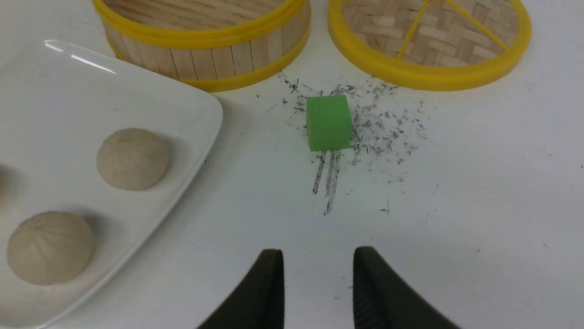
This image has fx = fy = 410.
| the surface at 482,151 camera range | 36.7 centimeters |
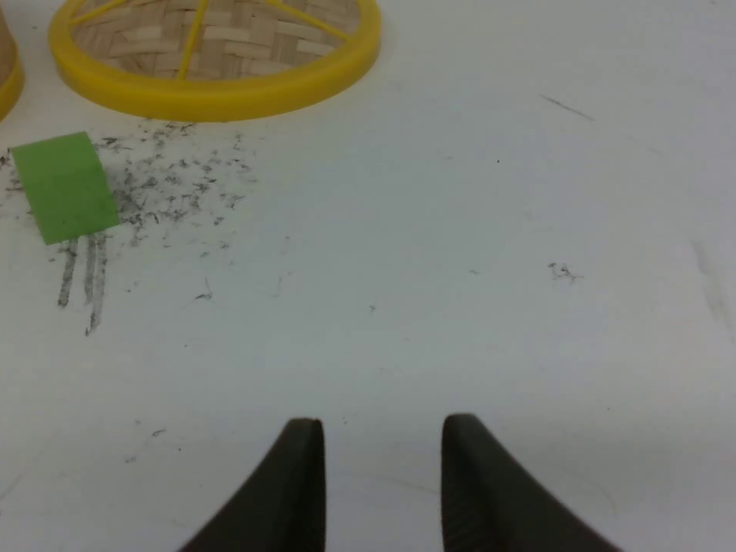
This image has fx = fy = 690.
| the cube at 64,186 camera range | 31.0 centimeters |
